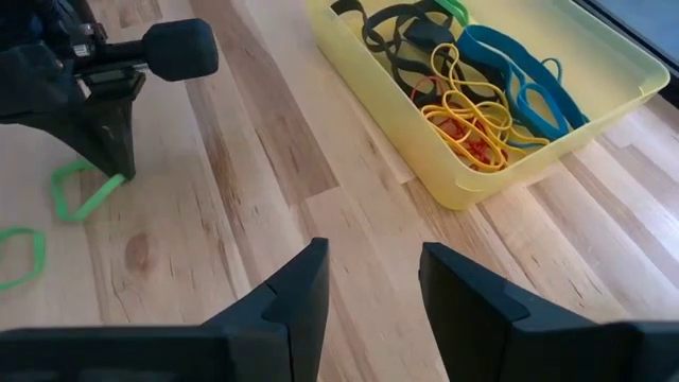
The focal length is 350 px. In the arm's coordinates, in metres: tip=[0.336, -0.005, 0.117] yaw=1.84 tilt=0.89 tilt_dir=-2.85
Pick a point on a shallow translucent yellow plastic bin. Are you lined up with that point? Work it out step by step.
Shallow translucent yellow plastic bin: at (613, 75)
Spot straight below the gripper: (370, 326)
Offset right in the image ~ 0.201 m
Offset up in the image ~ 0.183 m
Image right, in the arm's axes = (cos(yaw), sin(yaw)) = (cos(1.84), sin(1.84)) = (-0.266, 0.964)
Image up, in the arm's axes = (-sin(yaw), cos(yaw)) = (-0.964, -0.266)
Move = offset right * image right + offset up * image up = 0.201 * (-0.266, 0.964) + 0.183 * (-0.964, -0.266) = (-0.230, 0.145) m
Target = tip + move = (0.336, -0.005) + (-0.230, 0.145) = (0.106, 0.140) m
Length of the move = sqrt((-0.230)**2 + 0.145**2) = 0.272 m
Lined up (within 0.02 m)? 0.272 >= 0.02, so no
